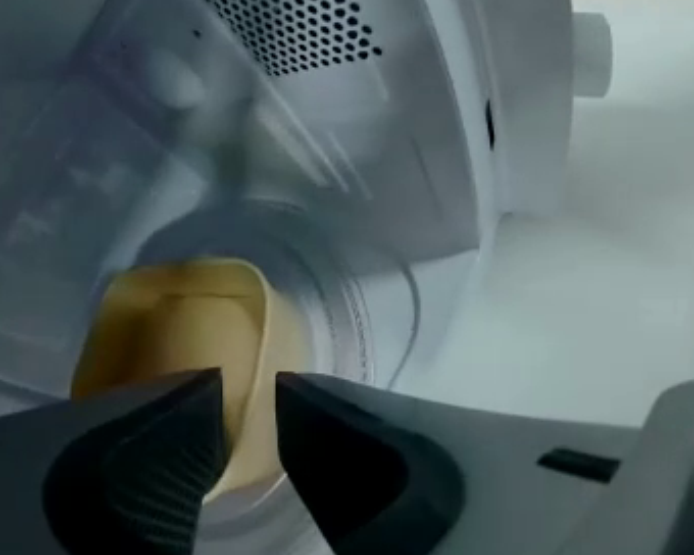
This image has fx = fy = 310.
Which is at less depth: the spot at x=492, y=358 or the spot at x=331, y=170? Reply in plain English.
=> The spot at x=331, y=170 is closest.
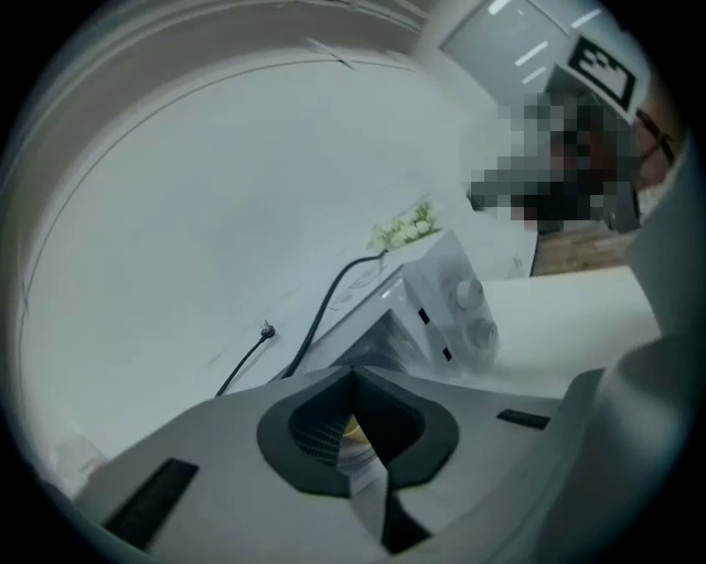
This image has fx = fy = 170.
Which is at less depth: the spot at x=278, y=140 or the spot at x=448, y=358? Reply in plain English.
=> The spot at x=448, y=358 is closest.
